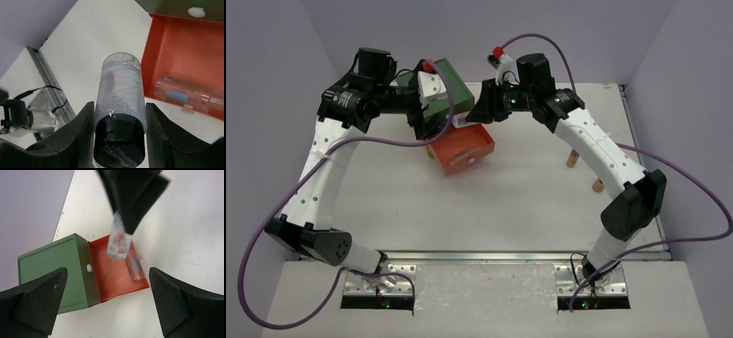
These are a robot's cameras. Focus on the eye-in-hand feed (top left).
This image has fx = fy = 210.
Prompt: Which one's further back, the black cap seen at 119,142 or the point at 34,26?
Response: The point at 34,26.

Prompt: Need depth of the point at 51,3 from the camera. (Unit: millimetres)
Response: 682 millimetres.

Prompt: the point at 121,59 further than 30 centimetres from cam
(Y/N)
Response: N.

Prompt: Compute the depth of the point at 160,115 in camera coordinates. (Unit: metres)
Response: 0.112 metres.

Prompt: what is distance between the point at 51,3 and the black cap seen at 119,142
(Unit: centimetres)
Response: 68.0 centimetres.

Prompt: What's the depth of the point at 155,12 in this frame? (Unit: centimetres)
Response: 31.8 centimetres.

